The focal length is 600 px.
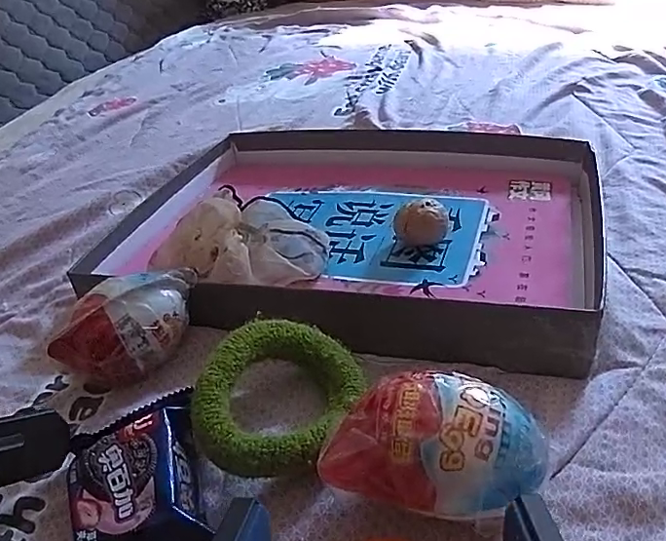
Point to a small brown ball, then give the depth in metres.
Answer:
(423, 219), 0.352 metres

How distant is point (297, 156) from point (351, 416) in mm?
338

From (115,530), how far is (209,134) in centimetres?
46.8

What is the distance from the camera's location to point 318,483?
223 millimetres

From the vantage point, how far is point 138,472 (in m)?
0.21

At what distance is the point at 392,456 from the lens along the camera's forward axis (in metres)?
0.18

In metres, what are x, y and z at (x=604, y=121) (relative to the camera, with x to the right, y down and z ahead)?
(0.255, -0.151, 0.523)

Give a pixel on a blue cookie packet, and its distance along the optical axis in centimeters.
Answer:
[135,495], 20.5 centimeters

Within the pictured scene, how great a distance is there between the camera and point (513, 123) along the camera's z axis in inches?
21.13

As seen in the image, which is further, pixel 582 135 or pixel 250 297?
pixel 582 135

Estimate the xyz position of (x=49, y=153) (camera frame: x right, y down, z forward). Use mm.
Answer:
(-333, -145, 640)

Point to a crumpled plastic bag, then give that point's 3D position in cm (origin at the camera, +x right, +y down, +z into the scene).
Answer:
[252, 247], at (-4.5, -1.4, 33.5)

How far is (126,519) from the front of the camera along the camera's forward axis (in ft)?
0.65

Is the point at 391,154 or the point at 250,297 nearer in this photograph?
the point at 250,297

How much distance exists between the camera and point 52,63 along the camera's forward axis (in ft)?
3.24

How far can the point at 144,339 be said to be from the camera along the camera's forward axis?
0.28 m

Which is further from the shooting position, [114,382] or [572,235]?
[572,235]

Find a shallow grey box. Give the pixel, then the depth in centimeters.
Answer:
(388, 325), 28.1 centimeters

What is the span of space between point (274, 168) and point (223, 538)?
426 millimetres

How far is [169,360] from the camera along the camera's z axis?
30.4 centimetres

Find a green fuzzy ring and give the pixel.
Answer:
(277, 398)

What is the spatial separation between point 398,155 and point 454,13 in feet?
1.85
